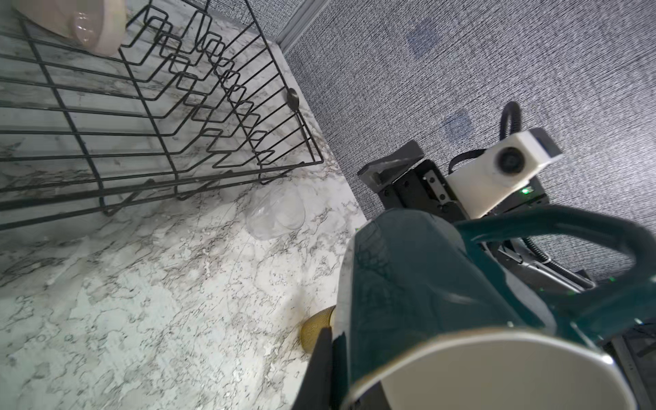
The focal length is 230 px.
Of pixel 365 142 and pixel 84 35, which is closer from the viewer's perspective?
pixel 84 35

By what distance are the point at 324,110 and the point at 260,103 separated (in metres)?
0.317

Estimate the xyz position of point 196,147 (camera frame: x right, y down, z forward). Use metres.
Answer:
(-0.216, -0.090, 0.355)

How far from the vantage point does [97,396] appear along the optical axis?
0.198m

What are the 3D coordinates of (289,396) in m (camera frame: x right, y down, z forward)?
(-0.067, 0.255, 0.332)

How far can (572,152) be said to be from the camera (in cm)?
52.8

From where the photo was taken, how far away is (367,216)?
80.6cm

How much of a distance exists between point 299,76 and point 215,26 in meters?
0.316

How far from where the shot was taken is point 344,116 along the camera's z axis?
740mm

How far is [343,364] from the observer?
0.066m

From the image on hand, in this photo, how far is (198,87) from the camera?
398 millimetres

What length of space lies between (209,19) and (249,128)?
0.241m

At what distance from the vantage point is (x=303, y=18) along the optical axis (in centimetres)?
69.6

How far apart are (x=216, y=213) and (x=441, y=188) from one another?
0.309m

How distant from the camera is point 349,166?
30.61 inches

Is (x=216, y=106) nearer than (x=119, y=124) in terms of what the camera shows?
No

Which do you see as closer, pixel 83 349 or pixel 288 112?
pixel 83 349

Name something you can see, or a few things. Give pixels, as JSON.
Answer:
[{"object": "clear glass", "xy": [276, 213]}, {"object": "dark teal mug", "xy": [443, 284]}]
